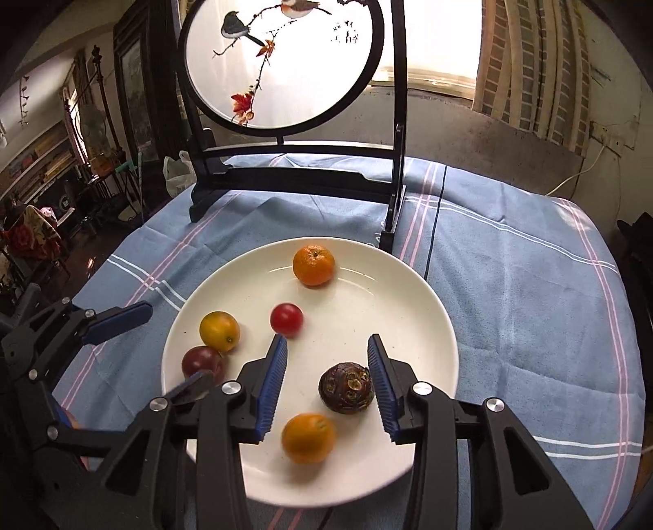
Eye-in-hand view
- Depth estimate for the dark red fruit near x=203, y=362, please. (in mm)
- 175 mm
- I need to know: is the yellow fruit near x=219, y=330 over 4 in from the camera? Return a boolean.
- True
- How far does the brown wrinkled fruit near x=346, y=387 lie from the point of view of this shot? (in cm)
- 16.8 cm
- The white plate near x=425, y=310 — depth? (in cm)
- 21.2 cm
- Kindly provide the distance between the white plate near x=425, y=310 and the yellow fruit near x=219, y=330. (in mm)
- 181 mm
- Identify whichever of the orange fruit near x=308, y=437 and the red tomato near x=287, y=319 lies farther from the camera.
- The red tomato
